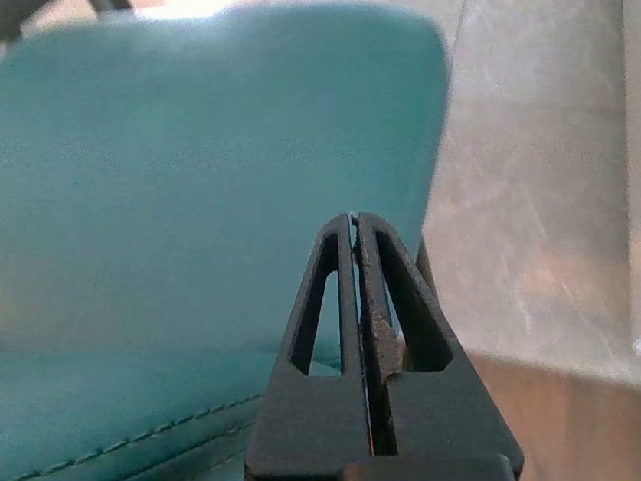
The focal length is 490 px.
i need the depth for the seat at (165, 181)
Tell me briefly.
About 28.7 cm from the camera.
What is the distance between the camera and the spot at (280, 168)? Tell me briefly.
Roughly 28.2 cm from the viewpoint.
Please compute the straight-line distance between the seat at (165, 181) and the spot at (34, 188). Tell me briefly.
About 9.1 cm apart.
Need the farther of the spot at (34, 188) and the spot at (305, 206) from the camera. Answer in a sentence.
I'd go with the spot at (34, 188).
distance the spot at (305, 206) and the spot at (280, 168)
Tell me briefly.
~3.2 cm
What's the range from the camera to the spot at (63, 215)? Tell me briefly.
29.0 cm.
